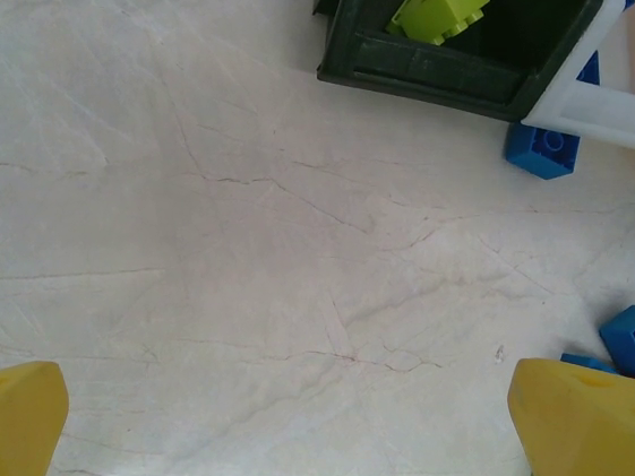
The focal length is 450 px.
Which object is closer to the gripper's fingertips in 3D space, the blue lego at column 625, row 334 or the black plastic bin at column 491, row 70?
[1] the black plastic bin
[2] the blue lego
1
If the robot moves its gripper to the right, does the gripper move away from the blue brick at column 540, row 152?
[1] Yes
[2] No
2
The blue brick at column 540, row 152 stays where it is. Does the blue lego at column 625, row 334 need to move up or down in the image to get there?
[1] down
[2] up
2
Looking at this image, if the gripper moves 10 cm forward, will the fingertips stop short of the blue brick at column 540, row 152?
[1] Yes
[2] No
1
